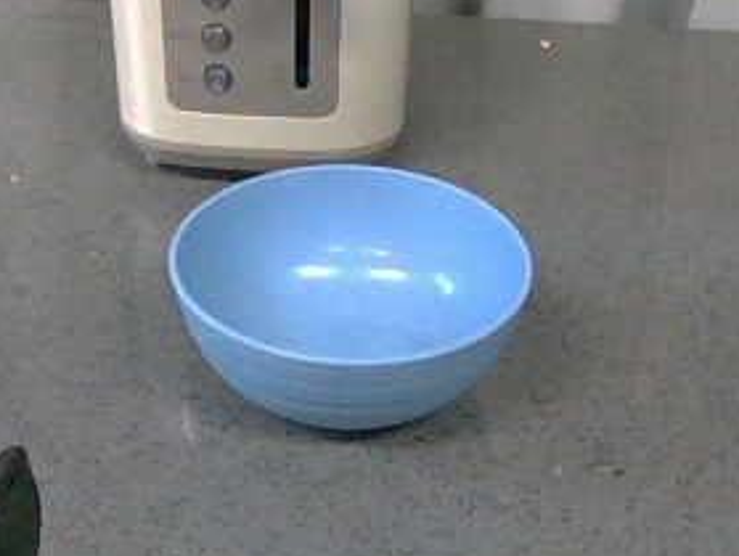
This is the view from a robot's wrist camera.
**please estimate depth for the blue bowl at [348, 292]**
17.7 inches

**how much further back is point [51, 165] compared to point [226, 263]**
5.4 inches

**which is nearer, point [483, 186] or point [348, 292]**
point [348, 292]

